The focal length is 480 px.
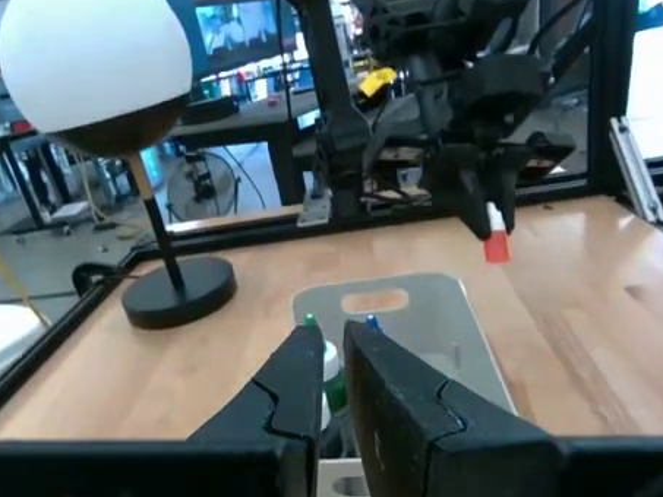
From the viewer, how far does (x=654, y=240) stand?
0.59 meters

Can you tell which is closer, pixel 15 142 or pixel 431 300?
pixel 431 300

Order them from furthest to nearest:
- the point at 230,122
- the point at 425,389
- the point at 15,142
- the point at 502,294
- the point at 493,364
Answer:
1. the point at 15,142
2. the point at 230,122
3. the point at 502,294
4. the point at 493,364
5. the point at 425,389

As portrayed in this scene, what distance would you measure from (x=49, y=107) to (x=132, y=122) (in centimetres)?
8.3

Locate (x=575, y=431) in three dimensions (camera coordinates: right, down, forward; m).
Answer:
(0.172, 0.130, 0.351)

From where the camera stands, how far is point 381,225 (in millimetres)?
771

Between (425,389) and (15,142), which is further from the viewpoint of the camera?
(15,142)

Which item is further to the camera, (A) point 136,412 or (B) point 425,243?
(B) point 425,243

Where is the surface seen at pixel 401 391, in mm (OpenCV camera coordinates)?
(10, 22, 73)

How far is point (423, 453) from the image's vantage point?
0.06 meters

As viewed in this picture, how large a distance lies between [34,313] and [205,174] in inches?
90.48

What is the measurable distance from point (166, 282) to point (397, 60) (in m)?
0.41

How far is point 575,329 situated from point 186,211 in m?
3.19

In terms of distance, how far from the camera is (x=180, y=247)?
0.80 metres

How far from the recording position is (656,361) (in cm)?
40.4

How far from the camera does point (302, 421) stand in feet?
0.21

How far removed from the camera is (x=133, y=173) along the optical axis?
55.8 centimetres

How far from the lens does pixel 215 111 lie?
132.8 cm

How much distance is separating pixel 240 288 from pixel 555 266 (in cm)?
38.8

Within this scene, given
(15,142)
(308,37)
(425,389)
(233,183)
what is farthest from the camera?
(15,142)

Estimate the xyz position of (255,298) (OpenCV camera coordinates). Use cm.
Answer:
(-10.0, 6.5, 60.9)

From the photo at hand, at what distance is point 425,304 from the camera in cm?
42.0

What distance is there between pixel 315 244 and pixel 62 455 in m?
0.71
